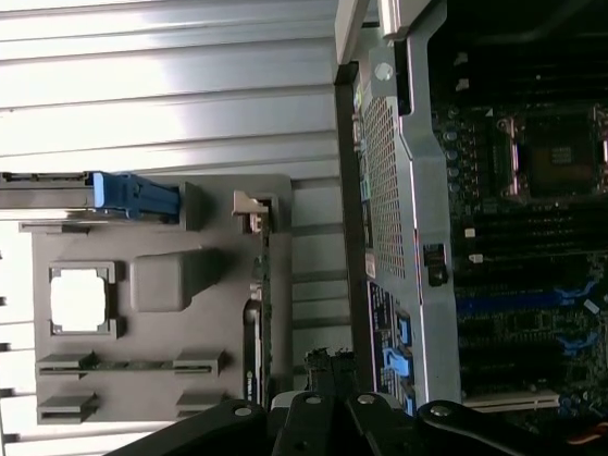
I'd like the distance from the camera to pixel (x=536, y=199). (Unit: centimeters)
34.6 cm
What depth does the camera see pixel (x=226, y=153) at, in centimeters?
36.7 cm
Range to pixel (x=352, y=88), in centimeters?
34.7 cm
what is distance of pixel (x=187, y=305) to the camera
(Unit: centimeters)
22.9 cm
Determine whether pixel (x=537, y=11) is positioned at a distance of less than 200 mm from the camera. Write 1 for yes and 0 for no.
0
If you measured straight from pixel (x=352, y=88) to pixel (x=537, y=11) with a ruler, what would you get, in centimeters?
13.9 cm
